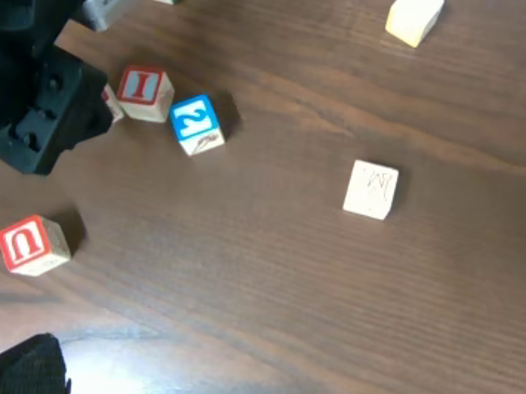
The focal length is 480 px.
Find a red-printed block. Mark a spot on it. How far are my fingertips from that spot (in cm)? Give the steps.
Where the fingertips would meet: pixel (290, 369), depth ~ 9.5 cm
Red-printed block: pixel (34, 248), depth ~ 31.9 cm
Ahead = object depth - fingertip depth = 31.9 - 9.5 = 22.4 cm
Right of the fingertips ~ -17.1 cm
Down from the fingertips ~ 0.2 cm
Distance = sqrt(ahead**2 + right**2 + down**2) = sqrt(22.4**2 + (-17.1)**2 + 0.2**2) = 28.2 cm
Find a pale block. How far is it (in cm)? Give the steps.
Location: (371, 194)
Opposite edges: (364, 215), (378, 165)
Size in pixels = sqrt((378 - 364)**2 + (215 - 165)**2) = 52 px
Physical size ~ 3.5 cm
Depth = focal length * physical size / size in pixels = 480 * 3.5 / 52 = 32.3 cm
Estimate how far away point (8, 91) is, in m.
0.24
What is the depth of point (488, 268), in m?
0.34
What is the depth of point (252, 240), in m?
0.35
